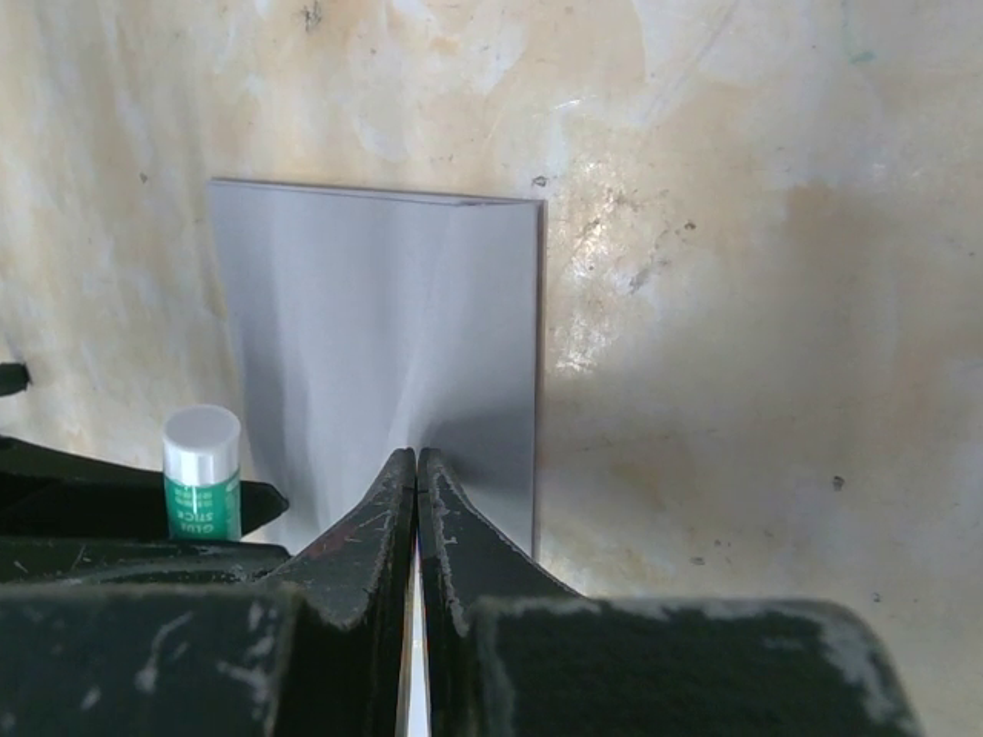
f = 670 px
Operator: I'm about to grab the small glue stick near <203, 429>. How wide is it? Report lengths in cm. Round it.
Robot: approx. 2 centimeters
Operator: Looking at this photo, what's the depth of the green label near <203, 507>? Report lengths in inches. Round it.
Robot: approx. 7 inches
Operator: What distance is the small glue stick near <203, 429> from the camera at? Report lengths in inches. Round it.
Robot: approx. 7 inches
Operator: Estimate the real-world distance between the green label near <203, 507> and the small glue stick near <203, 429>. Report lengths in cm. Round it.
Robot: approx. 2 centimeters
